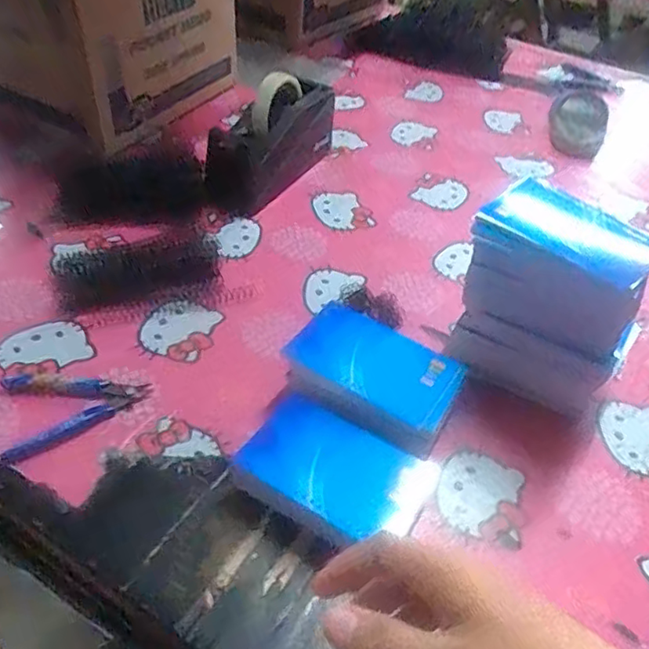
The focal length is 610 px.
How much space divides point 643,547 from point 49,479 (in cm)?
46.6

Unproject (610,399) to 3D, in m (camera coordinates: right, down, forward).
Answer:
(0.272, 0.071, 0.576)

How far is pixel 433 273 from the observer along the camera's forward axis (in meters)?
0.699

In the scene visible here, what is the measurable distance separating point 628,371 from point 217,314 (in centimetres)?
41.8

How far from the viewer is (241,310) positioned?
2.048ft

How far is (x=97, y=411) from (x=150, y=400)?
0.145ft

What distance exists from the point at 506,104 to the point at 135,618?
0.991 m

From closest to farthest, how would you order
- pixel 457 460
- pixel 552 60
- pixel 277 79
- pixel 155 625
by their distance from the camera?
1. pixel 155 625
2. pixel 457 460
3. pixel 277 79
4. pixel 552 60

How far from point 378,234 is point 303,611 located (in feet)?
1.519

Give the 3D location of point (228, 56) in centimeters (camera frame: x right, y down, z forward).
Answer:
(-16.0, -44.7, 101.2)

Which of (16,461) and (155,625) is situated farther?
(16,461)

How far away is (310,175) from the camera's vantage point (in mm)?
822

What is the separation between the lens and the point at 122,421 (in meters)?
0.518

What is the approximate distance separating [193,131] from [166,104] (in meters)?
0.078

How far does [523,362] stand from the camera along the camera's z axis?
1.798 feet

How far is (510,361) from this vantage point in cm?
55.0

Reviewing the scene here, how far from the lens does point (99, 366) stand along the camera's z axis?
563 mm

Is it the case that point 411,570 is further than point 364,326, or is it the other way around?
point 364,326

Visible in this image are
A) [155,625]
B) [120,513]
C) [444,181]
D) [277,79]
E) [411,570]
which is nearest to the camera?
[411,570]

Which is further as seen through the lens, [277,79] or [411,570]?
[277,79]

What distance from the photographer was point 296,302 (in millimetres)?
640

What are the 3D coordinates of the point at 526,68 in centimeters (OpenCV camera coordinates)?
(42.0, -53.3, 126.3)

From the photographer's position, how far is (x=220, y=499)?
1.559ft
